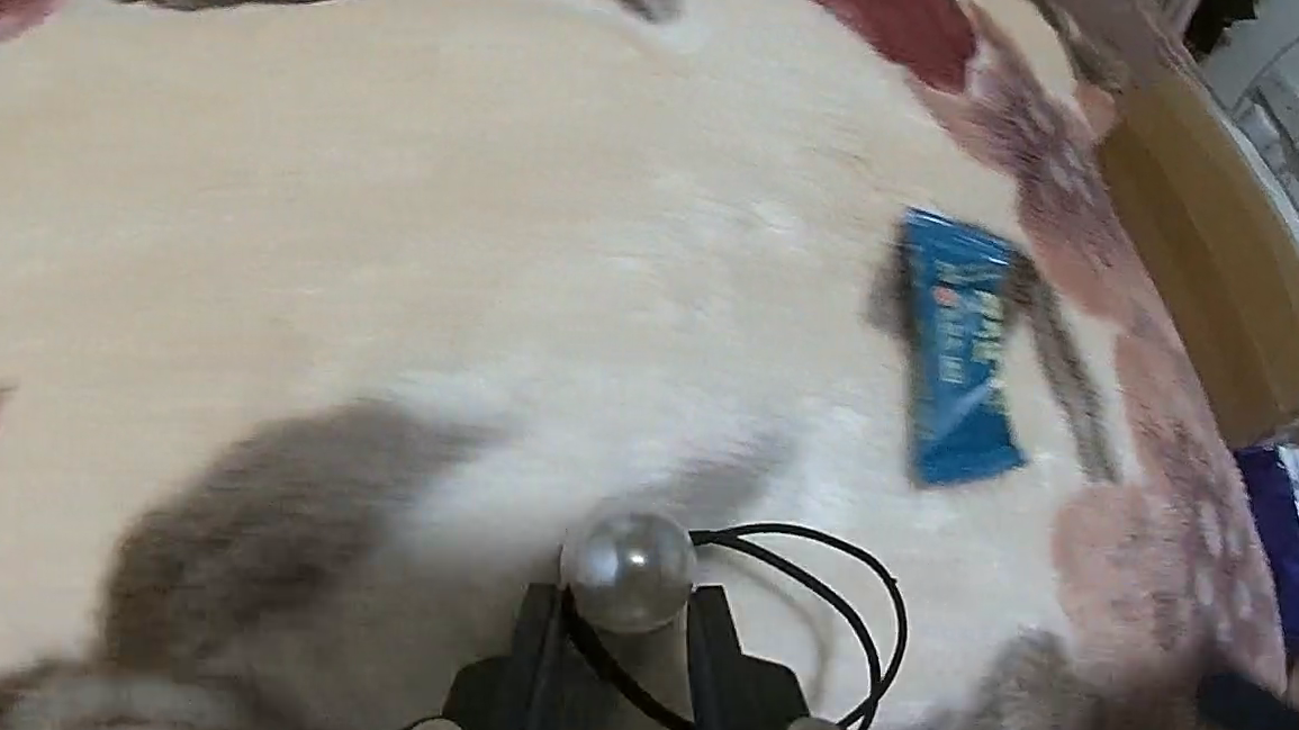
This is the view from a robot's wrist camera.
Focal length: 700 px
With pixel rows counted downward from the top edge, which has the larger row number, the pearl or the small blue sachet at pixel (959,269)? The pearl
To slide the pearl horizontally in the image until it touches the small blue sachet at pixel (959,269), which way does the pearl move, left or right? Right
Which side of the pearl, right or left in the image, would need padding to protect it from a sideways knock against the small blue sachet at pixel (959,269)? Right
If the gripper ignored the item closer to the image's bottom edge, which of the pearl or the small blue sachet at pixel (959,269) would it pick? The small blue sachet
For someone standing behind the camera and looking the same way, is the cardboard box at pixel (1184,213) to their left or right? Right
